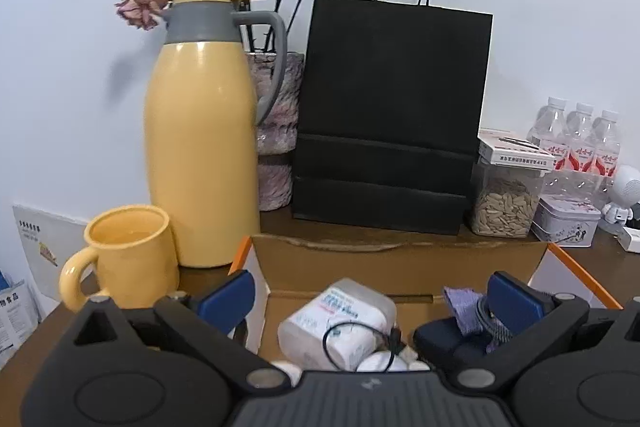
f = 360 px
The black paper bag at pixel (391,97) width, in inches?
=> 9.8 inches
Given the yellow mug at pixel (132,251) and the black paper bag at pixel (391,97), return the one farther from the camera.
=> the black paper bag
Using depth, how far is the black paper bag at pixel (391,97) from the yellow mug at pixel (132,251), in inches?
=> 14.5 inches
